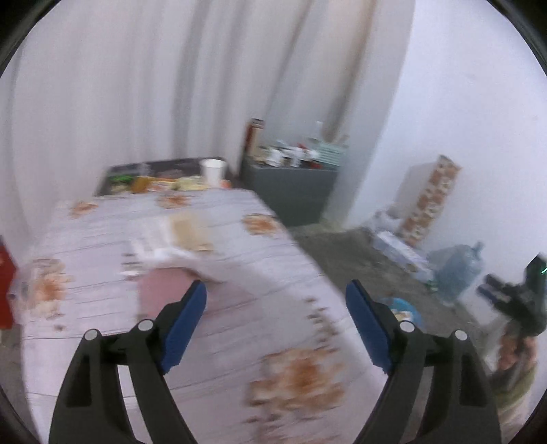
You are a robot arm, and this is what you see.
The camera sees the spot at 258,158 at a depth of 39.9 inches.
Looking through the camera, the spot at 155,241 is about 14.6 inches away.
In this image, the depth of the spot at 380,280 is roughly 43.4 inches.
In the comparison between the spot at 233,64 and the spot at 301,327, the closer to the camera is the spot at 301,327.
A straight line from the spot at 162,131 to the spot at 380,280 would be 54.3 inches long.
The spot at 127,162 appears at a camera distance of 29.7 inches.
